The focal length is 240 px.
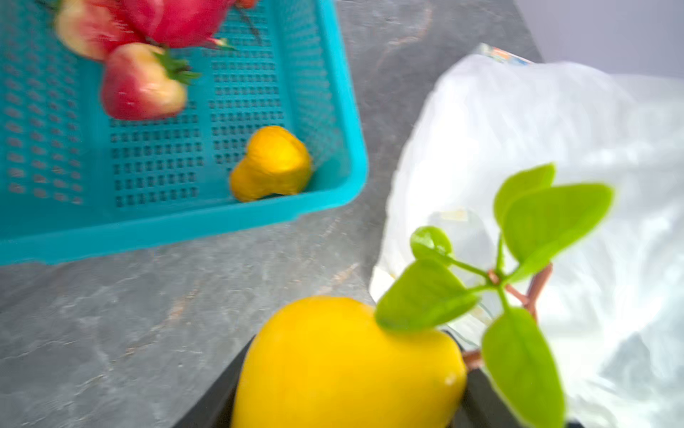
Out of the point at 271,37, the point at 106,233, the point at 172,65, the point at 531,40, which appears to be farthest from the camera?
the point at 531,40

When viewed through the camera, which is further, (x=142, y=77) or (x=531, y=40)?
(x=531, y=40)

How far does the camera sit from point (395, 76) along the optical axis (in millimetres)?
355

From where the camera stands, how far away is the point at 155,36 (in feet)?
0.733

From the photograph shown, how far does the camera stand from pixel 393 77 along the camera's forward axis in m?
0.353

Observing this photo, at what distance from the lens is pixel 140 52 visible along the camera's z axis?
21.4 cm

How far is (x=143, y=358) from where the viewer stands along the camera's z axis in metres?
0.217

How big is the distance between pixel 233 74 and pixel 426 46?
0.964ft

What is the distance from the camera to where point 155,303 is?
226mm

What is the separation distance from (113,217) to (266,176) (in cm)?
14.9

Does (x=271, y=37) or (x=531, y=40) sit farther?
(x=531, y=40)

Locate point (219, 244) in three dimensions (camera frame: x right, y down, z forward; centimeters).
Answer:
(-13.2, 3.3, 25.0)

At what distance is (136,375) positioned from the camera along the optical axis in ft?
0.700

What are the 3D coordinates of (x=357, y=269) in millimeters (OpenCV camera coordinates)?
(14, 65, 287)

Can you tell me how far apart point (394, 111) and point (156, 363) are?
14.87 inches

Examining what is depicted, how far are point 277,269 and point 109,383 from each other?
0.161 meters

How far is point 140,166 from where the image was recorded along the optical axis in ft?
0.792
